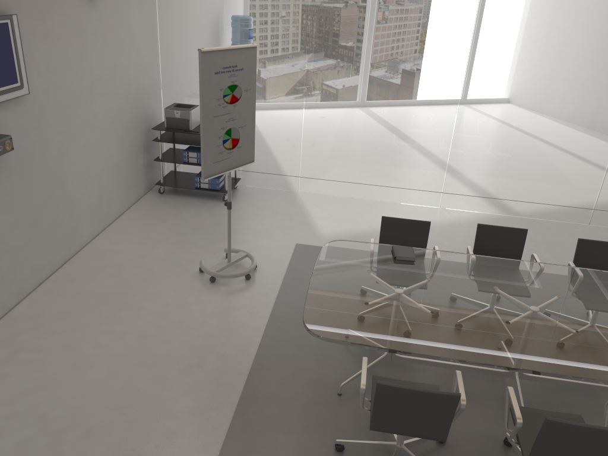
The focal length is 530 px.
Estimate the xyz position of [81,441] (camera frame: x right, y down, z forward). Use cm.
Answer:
(-135, 130, 321)

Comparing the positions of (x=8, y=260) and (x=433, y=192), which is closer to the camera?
(x=8, y=260)

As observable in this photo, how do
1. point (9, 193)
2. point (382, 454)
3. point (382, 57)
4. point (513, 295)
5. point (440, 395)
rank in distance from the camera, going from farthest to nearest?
1. point (382, 57)
2. point (9, 193)
3. point (513, 295)
4. point (382, 454)
5. point (440, 395)

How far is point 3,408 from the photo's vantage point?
3.40 metres

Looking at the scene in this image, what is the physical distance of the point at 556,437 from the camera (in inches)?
101

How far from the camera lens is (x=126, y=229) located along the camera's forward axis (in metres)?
5.80

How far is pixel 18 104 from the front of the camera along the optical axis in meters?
4.15

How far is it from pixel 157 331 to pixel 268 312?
37.0 inches

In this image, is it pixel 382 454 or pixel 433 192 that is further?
pixel 433 192

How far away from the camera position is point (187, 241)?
5.64 meters

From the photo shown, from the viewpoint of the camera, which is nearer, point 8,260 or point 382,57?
point 8,260

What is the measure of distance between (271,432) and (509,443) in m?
1.52

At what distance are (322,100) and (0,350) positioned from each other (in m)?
4.41

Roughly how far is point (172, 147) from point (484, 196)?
13.7 ft

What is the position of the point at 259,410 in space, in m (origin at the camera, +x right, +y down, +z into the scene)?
(-0.30, 1.22, 3.51)

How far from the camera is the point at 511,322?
11.0 feet

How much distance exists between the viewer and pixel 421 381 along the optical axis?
387 cm

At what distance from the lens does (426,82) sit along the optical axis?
6.28 metres

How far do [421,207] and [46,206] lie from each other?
4431 mm

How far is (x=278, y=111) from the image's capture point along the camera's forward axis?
6701 mm

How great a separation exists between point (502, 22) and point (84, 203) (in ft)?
16.1

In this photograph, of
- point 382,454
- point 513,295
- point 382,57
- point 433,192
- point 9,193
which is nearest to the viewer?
point 382,454

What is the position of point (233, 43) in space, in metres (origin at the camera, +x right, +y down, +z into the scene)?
(-0.86, -2.26, 6.43)
